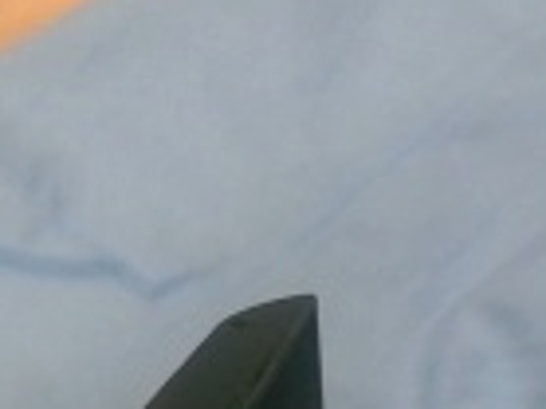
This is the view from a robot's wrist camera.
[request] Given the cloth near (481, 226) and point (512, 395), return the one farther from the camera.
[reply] The cloth near (481, 226)
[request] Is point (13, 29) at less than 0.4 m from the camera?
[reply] Yes
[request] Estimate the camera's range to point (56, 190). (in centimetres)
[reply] Approx. 22 cm
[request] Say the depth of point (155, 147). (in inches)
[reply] Approx. 9 in
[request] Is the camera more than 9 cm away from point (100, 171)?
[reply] Yes
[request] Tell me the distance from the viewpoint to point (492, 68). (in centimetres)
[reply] Approx. 22 cm
